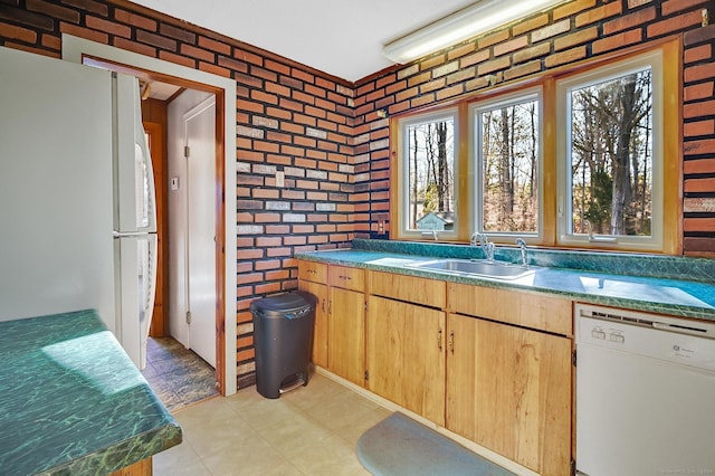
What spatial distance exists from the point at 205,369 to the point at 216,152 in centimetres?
176

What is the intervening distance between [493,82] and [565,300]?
1.58 meters

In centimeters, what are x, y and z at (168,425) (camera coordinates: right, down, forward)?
(-32, 32, 59)

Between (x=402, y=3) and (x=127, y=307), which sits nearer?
(x=127, y=307)

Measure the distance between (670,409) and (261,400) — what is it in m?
2.18

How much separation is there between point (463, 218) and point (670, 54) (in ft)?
4.56

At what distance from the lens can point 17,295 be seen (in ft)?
3.82

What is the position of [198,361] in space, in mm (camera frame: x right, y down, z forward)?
(-1387, 1076, 3029)

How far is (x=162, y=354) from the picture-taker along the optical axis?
3172 millimetres

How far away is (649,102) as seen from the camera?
72.0 inches

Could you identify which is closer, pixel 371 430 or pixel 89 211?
pixel 89 211

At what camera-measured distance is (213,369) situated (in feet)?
9.42

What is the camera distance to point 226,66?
96.7 inches

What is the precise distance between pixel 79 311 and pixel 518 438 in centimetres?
192

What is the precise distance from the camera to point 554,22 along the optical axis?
207 centimetres

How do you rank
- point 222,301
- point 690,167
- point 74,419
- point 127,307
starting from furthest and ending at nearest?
point 222,301, point 690,167, point 127,307, point 74,419

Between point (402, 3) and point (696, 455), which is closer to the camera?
point (696, 455)

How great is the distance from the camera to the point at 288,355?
95.5 inches

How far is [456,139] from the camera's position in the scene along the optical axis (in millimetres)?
2635

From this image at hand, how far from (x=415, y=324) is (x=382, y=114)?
1.90 meters

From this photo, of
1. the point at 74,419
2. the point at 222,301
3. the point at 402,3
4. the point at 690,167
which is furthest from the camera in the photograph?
the point at 222,301

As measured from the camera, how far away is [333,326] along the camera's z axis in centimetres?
258

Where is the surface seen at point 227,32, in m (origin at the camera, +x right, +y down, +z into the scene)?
(-0.88, -1.39, 2.36)
